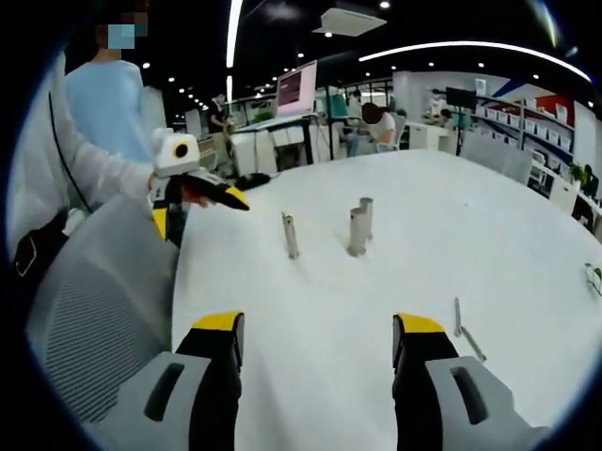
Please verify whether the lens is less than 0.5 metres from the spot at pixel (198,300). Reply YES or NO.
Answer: YES
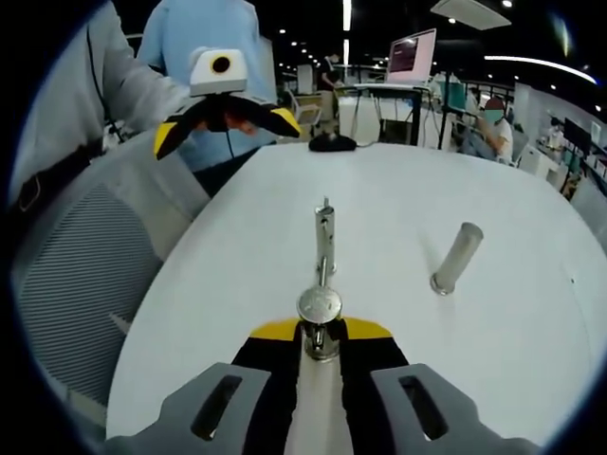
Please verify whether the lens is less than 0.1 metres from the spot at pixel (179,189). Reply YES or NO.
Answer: NO
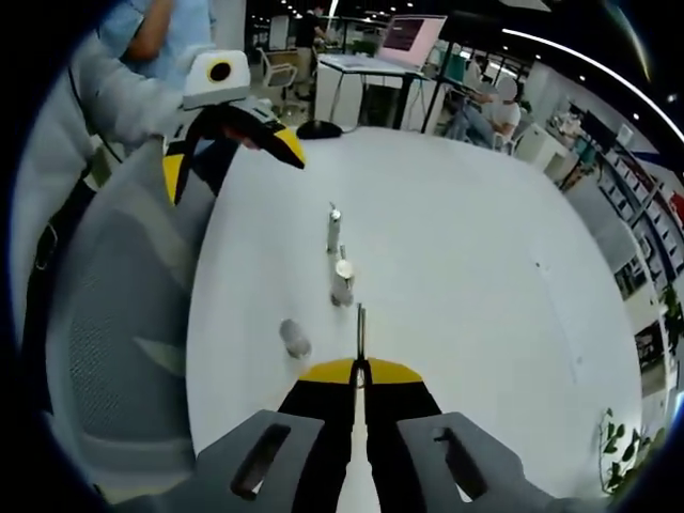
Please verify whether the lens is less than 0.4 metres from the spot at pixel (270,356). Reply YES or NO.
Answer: YES
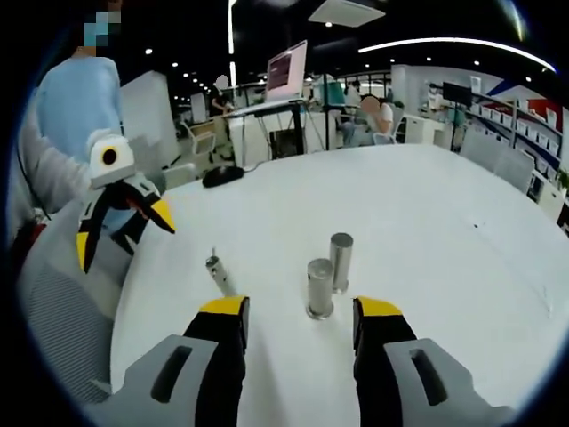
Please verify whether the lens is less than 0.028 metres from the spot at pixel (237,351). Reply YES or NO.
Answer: NO
